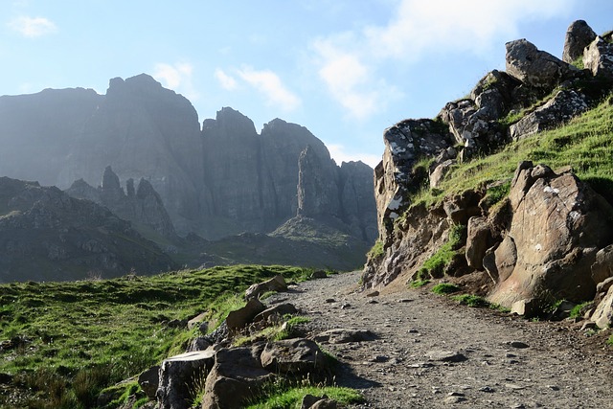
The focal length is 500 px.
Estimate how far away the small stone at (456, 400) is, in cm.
862.5
